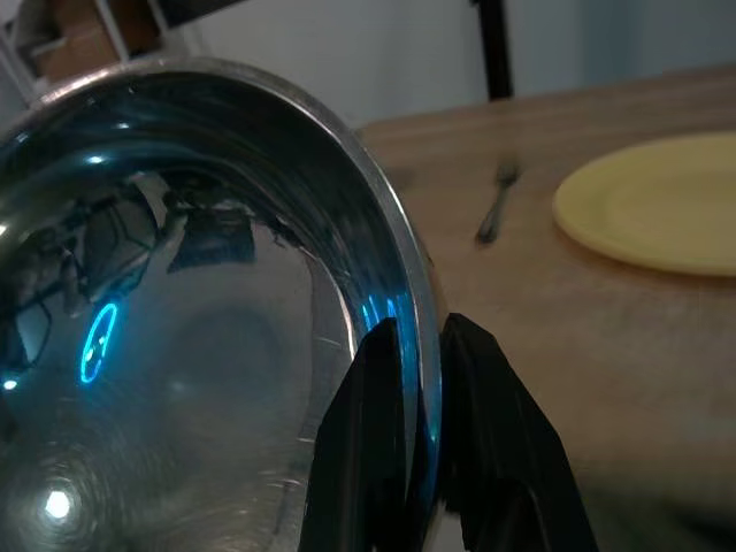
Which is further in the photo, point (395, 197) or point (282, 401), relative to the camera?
point (282, 401)

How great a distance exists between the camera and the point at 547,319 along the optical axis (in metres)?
0.25

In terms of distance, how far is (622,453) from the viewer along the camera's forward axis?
7.08 inches

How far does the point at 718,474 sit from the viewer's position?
166mm

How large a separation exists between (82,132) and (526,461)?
14.2cm

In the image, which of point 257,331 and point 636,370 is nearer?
point 257,331

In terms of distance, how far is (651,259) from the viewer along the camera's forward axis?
266 millimetres

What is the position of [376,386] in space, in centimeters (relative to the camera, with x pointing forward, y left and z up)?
(7.3, -0.1, -1.9)

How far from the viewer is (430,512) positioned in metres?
0.07

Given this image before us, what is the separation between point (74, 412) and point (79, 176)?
0.240 ft

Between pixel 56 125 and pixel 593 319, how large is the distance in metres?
0.24

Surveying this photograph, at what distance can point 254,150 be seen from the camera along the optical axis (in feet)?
0.41

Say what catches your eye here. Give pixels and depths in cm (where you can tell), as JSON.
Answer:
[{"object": "bowl", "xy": [197, 311], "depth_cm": 14.1}, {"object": "plate", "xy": [649, 201]}]

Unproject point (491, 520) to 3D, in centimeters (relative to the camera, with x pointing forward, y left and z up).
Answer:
(6.4, -1.7, -3.5)

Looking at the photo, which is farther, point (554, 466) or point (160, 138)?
point (160, 138)

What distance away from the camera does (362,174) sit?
8.9 centimetres

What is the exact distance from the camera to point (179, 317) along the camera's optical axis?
143mm
